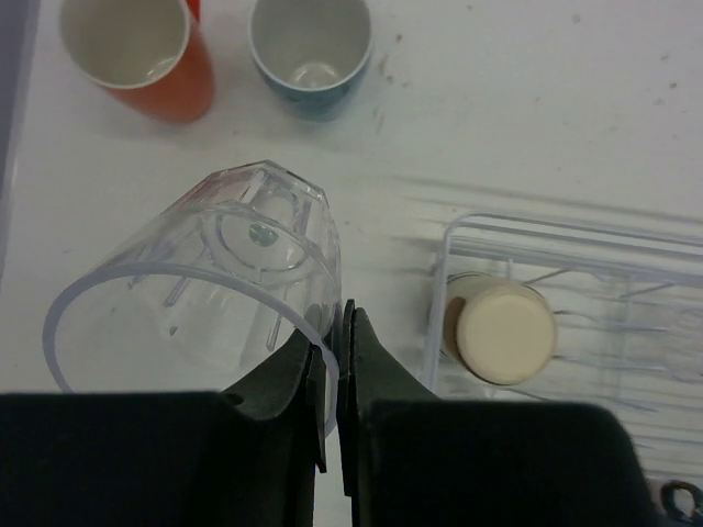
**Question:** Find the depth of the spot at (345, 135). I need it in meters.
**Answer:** 0.374 meters

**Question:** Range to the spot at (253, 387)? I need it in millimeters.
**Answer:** 85 millimeters

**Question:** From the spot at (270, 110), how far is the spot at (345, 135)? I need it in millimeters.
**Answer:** 68 millimeters

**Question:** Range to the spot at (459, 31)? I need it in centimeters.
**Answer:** 38.1 centimeters

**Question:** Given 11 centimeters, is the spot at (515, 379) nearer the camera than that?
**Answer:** no

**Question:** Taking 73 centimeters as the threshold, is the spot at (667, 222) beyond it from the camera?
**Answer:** no

